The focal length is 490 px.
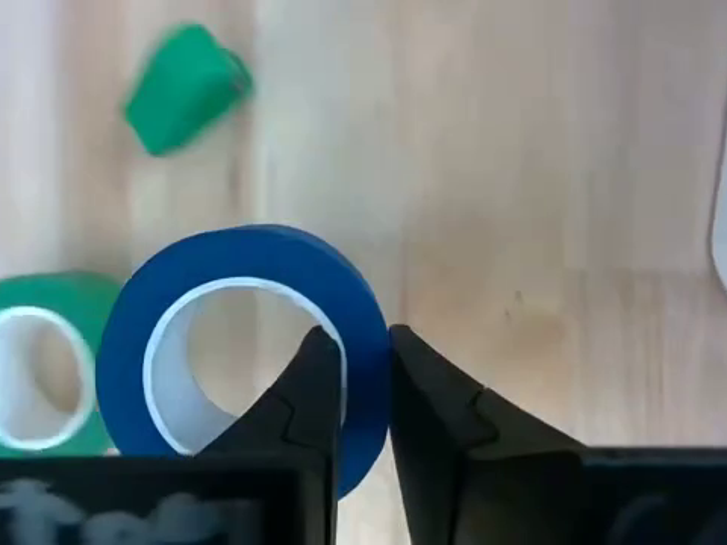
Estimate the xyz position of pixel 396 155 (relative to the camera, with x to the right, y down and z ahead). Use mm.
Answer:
(9, -35, 149)

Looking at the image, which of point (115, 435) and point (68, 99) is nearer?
point (115, 435)

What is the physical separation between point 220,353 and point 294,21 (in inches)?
4.22

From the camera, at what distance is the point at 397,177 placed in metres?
0.149

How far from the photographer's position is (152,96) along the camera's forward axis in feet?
0.442

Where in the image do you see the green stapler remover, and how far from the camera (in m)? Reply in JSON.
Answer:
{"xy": [188, 88], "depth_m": 0.131}

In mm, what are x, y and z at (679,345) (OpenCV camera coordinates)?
(87, 20, 142)

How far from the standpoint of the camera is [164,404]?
0.105 m

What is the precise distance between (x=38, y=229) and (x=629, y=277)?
0.618 feet

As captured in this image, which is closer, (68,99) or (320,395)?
(320,395)

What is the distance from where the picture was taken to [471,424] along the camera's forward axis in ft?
0.218

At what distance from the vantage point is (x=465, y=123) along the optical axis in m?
0.147

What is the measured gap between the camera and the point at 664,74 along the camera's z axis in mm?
140

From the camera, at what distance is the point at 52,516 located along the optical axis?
32 millimetres

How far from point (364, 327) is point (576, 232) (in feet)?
0.260

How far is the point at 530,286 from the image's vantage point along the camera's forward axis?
0.146 m

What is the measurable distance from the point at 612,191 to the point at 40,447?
18.2cm

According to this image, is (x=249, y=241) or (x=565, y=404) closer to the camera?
(x=249, y=241)
